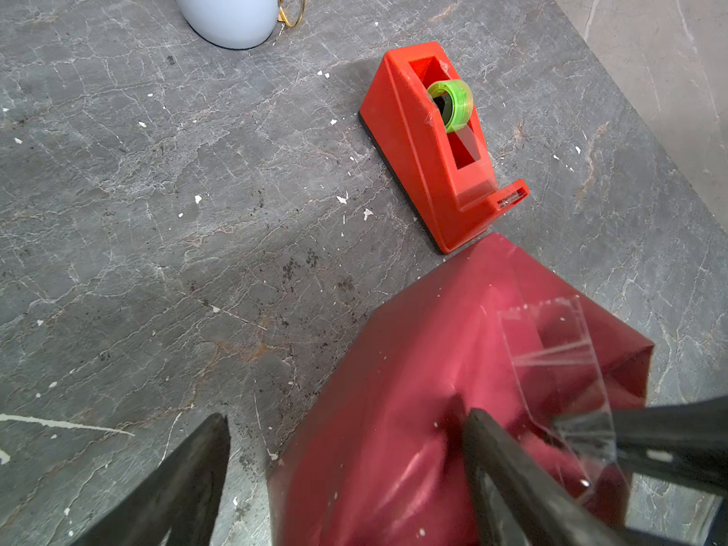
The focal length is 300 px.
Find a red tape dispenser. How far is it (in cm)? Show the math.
Location: (417, 112)
Edge pixels: (384, 55), (489, 225)
Apparent span = √((489 - 384)² + (225 - 55)²) = 200 px
Actual span ≈ 14.8 cm
Distance from the camera = focal length × actual span / apparent span = 300 × 14.8 / 200 = 22.2 cm
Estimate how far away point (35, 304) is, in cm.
17.7
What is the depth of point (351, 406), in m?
0.109
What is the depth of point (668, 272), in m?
0.363
